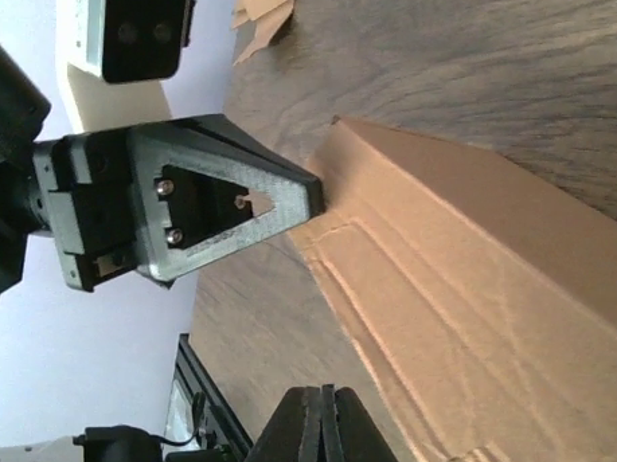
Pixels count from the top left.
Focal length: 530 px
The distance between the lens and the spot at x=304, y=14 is 50 cm.
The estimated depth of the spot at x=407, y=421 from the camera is 13 cm.
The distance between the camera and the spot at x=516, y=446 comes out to 11 cm.
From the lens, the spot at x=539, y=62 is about 24 cm away.
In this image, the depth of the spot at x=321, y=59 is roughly 45 cm.
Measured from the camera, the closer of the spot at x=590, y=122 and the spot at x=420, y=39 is the spot at x=590, y=122.
